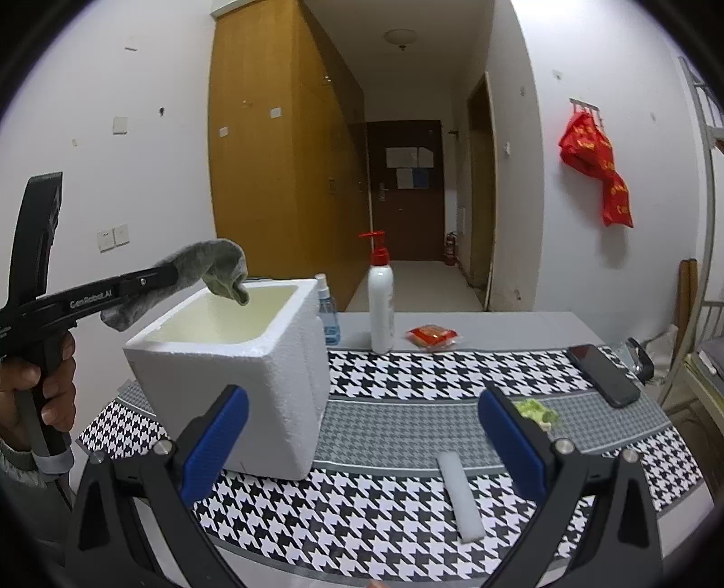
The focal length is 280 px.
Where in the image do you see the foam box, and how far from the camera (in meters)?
(235, 376), 0.187 meters

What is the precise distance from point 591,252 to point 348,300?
6.688 ft

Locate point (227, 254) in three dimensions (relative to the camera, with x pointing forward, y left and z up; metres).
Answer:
(0.225, 0.121, 0.048)

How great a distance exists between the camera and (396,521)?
0.647 feet

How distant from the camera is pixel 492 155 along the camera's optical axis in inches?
77.71

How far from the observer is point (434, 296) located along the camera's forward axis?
8.780 ft

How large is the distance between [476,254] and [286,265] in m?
2.015

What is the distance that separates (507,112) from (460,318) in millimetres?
1621

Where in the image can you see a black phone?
(604,376)

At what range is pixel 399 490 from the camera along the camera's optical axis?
9.11 inches

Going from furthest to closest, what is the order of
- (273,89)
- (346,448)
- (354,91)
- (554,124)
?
(354,91)
(273,89)
(554,124)
(346,448)

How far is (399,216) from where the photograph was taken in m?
3.745

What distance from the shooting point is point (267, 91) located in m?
1.131

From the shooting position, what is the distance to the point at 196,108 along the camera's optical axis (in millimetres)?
1102

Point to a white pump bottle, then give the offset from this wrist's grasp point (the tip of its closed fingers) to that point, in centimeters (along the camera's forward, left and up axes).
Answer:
[380, 308], offset (30.4, -2.7, 3.6)

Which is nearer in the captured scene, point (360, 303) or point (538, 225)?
point (538, 225)

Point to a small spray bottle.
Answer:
(327,312)

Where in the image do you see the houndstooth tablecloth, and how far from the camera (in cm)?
[398, 421], 32.3 cm

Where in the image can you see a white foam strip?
(462, 498)

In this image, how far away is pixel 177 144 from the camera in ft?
3.469

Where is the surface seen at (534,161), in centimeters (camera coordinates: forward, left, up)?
(108.7, -88.9, 76.1)

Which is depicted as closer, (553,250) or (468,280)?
(553,250)

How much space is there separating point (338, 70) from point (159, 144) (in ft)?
6.100
